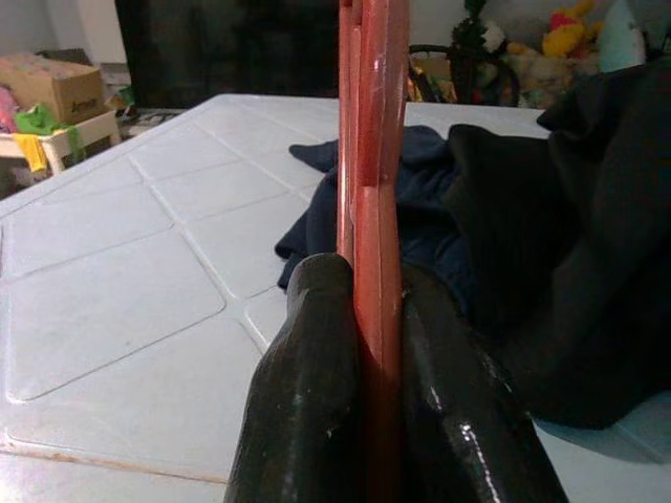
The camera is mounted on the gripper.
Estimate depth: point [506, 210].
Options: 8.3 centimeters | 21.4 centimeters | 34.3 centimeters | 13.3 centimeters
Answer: 21.4 centimeters
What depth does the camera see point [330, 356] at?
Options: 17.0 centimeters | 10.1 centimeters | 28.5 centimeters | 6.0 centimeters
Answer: 6.0 centimeters
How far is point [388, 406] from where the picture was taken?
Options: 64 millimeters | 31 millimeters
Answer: 64 millimeters
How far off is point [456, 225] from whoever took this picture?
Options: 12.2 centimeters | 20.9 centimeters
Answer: 20.9 centimeters
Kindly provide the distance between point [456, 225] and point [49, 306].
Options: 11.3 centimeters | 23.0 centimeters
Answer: 23.0 centimeters
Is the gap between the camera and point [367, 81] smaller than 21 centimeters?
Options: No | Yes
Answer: Yes
